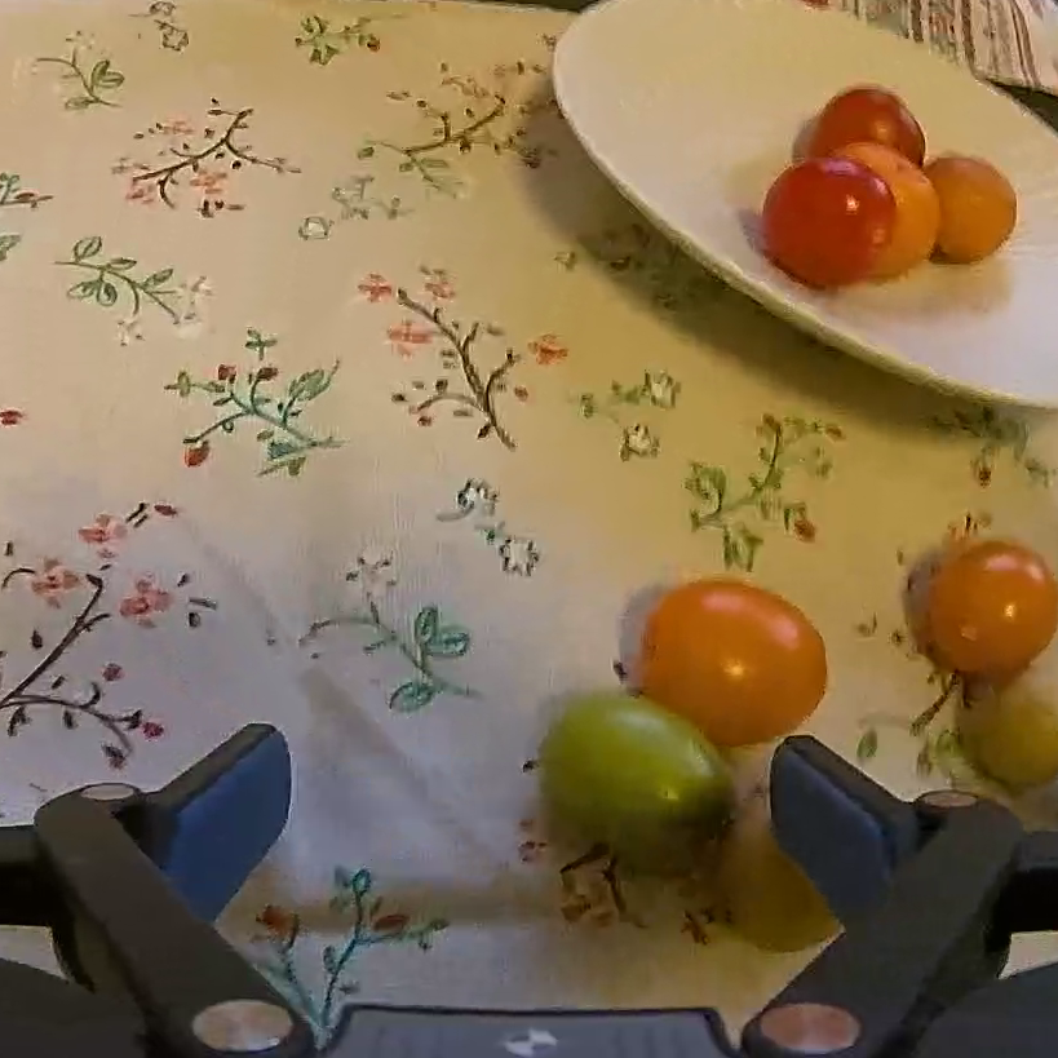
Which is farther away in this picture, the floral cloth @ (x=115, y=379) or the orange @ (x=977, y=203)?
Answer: the orange
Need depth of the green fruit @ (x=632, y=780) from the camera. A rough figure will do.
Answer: 157 mm
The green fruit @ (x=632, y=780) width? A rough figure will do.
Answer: 34 mm
